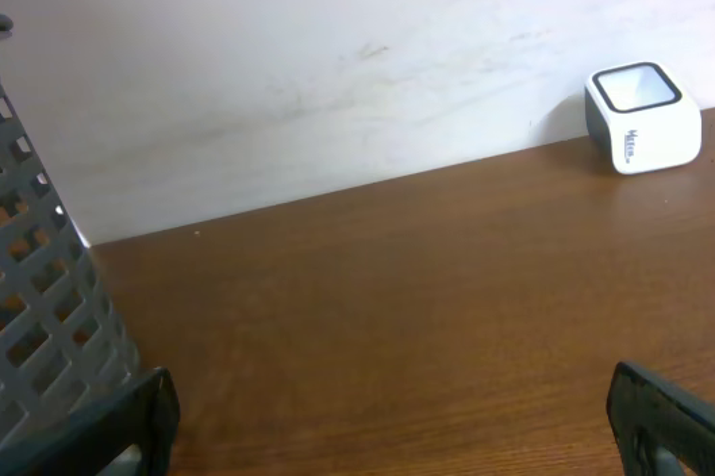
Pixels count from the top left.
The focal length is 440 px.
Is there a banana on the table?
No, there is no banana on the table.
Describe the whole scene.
A brown wooden surface stretches across the view, mostly bare, with a pale wall behind it. A grey lattice-sided basket is partly visible at the left, and a small white device with a dark-framed square top sits near the wall at the right. Two dark gripper fingers show at the bottom corners.
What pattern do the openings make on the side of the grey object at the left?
The openings form a diagonal lattice of diamond-like holes.
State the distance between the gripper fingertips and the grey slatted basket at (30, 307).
Around 26.2 cm, I'd say.
